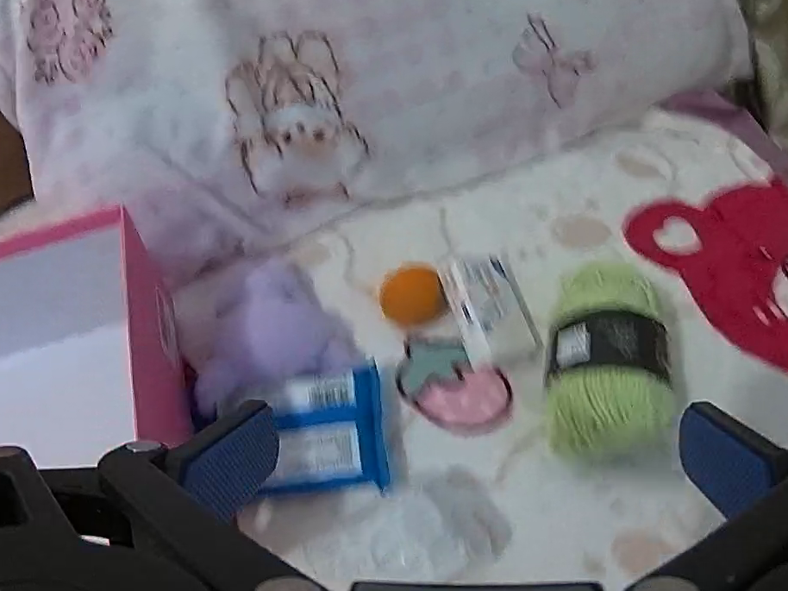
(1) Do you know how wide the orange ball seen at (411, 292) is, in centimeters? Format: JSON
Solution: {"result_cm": 4.4}
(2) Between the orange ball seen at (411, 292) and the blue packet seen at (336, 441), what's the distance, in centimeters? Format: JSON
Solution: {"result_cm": 11.2}
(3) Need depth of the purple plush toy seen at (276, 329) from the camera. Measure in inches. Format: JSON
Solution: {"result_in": 15.6}
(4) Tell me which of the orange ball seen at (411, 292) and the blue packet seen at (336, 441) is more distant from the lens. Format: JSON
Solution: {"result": "orange ball"}
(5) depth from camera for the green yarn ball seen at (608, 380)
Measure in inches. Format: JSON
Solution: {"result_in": 13.7}
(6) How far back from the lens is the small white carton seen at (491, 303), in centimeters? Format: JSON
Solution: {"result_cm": 43.1}
